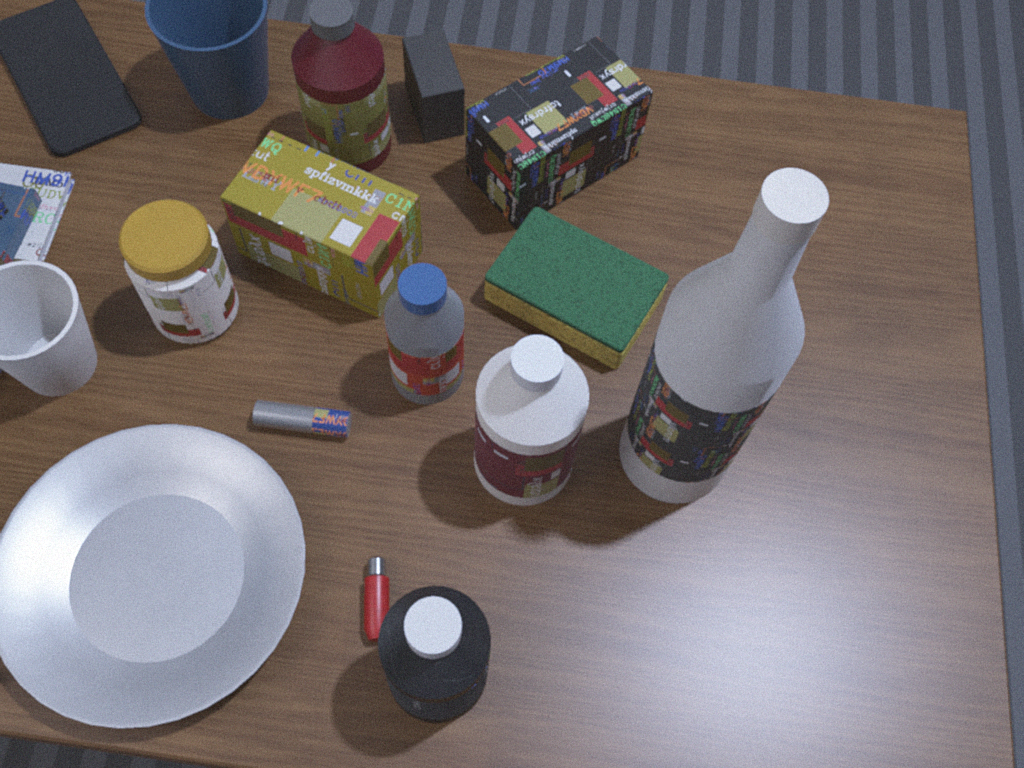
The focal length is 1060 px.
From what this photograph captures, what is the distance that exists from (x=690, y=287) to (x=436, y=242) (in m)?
0.299

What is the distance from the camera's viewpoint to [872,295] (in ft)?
2.641

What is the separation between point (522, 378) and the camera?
593 millimetres

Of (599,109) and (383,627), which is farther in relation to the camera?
(599,109)

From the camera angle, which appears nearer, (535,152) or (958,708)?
(958,708)

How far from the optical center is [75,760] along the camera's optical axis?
4.078ft

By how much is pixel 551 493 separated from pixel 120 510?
0.941 ft

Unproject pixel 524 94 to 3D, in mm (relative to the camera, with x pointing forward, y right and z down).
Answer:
(776, 9, -213)

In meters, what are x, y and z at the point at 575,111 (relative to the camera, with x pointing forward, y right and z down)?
(0.772, 0.046, -0.199)

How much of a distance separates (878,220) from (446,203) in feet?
1.120

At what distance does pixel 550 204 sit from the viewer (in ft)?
2.687

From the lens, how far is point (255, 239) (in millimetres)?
763

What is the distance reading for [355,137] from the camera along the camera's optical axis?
0.792 meters

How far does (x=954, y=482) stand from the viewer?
74.0 cm

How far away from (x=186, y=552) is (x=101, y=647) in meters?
0.076

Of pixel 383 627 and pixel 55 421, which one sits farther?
pixel 55 421

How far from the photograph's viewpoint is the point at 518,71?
88.7cm
